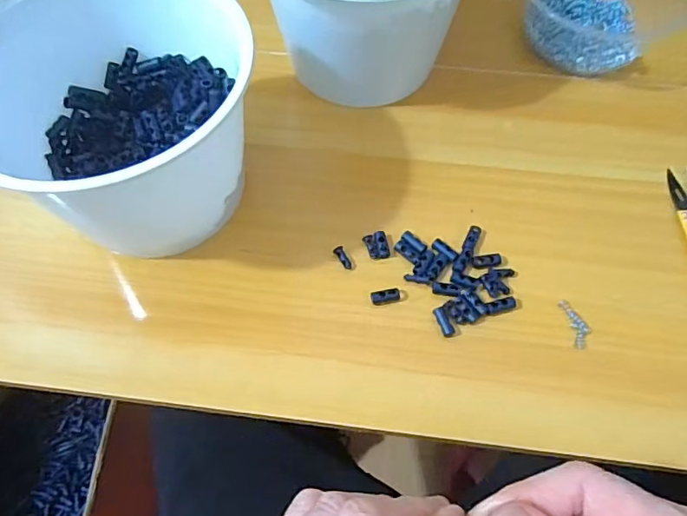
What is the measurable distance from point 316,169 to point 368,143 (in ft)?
0.155

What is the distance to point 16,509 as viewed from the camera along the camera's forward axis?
66.3 centimetres

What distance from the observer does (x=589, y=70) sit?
16.24 inches

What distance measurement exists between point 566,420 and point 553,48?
11.63 inches

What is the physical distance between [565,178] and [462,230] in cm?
10.0

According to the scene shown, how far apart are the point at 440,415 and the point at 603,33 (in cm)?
34.9

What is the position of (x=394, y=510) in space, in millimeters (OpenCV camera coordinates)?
(19, 92, 186)

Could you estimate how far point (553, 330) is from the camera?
0.320 meters

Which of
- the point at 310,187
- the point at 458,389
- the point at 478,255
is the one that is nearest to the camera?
the point at 458,389

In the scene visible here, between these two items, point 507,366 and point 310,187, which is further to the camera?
point 310,187

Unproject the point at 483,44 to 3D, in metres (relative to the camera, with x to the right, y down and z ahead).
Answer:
(0.130, -0.198, 0.472)

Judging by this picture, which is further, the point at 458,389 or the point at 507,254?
the point at 507,254

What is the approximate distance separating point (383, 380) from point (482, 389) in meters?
0.060

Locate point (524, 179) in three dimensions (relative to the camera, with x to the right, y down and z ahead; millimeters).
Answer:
(135, -59, 380)

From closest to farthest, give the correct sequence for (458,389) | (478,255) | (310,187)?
(458,389) < (478,255) < (310,187)

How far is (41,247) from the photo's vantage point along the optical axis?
35.4 cm

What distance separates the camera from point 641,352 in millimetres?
315

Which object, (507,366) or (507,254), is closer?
(507,366)

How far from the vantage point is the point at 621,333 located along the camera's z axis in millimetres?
321

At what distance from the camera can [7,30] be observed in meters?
0.296

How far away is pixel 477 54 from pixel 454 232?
0.216m

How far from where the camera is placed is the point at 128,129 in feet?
1.180

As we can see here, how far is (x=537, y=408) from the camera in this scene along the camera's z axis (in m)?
0.300
